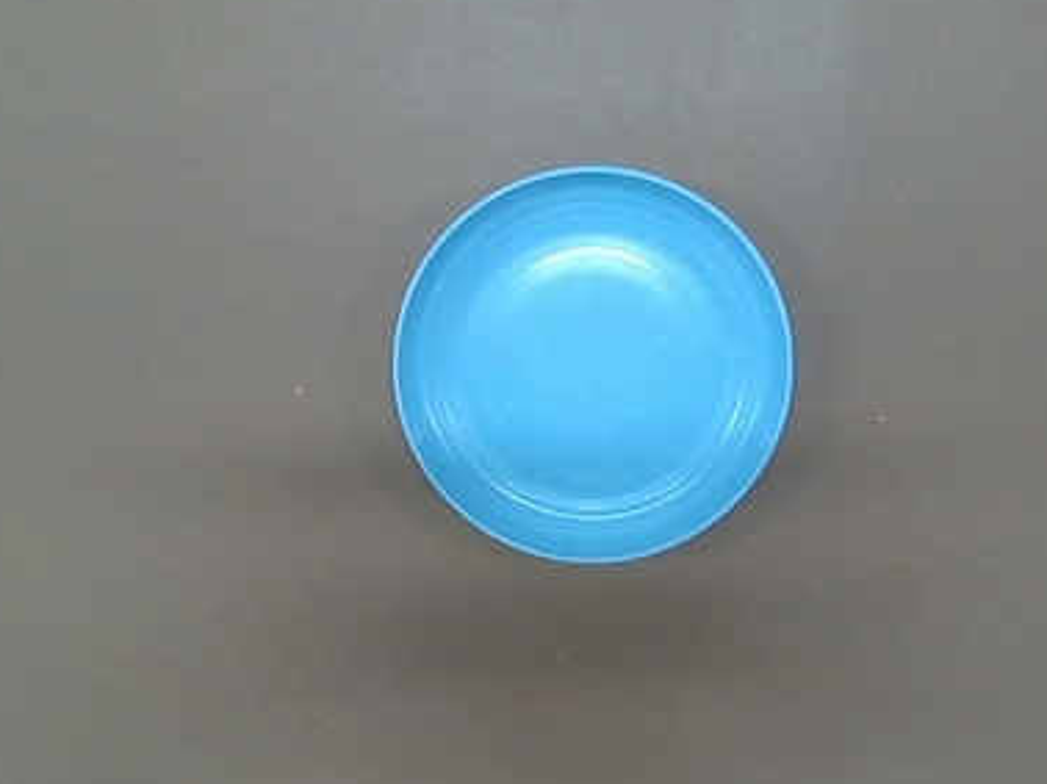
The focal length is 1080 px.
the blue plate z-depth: 54.4 cm
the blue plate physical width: 19.4 cm
